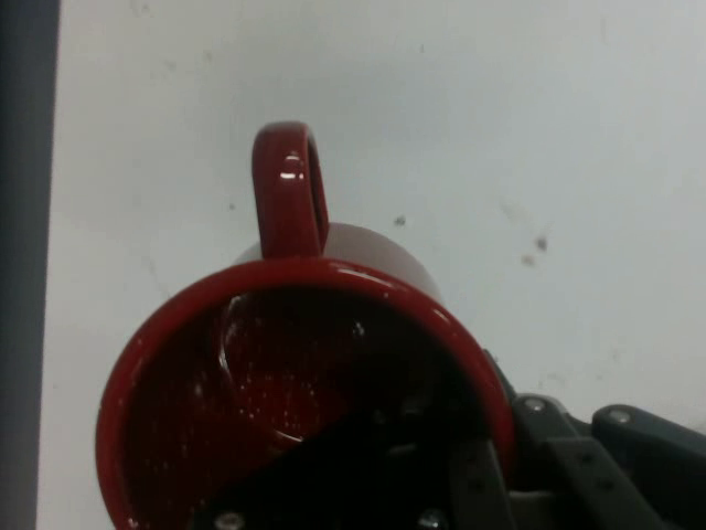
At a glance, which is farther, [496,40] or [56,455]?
[56,455]

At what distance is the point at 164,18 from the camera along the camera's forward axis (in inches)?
17.12

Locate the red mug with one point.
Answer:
[299,387]

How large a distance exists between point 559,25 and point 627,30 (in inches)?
1.40

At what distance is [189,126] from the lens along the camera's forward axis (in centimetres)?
43.1

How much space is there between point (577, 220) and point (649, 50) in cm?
9.9

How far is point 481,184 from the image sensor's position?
15.24 inches

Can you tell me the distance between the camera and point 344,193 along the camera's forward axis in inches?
15.99

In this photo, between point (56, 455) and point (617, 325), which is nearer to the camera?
point (617, 325)

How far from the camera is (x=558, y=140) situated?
1.238 ft

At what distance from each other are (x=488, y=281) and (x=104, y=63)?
287mm

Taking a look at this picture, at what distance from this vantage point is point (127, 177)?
0.441 m

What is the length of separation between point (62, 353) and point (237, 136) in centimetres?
18.9

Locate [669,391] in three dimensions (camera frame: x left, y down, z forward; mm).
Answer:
(-170, 69, 364)

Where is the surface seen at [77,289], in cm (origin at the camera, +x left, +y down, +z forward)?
(18.5, 1.7, 45.0)

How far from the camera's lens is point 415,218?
396 millimetres

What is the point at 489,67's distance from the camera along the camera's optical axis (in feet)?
1.268
